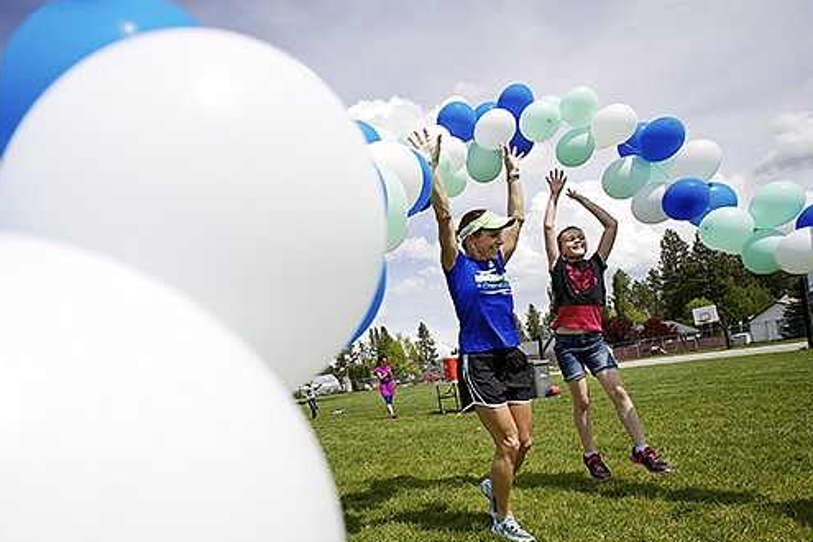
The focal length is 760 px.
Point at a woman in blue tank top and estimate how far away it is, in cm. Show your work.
Location: (486, 327)
Opposite edges: (437, 137), (516, 541)
Size in the image = √((516 − 437)² + (541 − 137)²) = 412 px
True size ≈ 195.3 cm
Depth = focal length × true size / size in the image = 760 × 195.3 / 412 = 360.3 cm
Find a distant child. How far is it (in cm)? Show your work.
Location: (588, 327)
Opposite edges: (555, 169), (608, 478)
Size in the image = √((608 − 555)² + (478 − 169)²) = 314 px
True size ≈ 183.6 cm
Depth = focal length × true size / size in the image = 760 × 183.6 / 314 = 444.4 cm
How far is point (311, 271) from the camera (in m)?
1.823
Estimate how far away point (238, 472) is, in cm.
134.8
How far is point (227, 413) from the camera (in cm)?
136.7
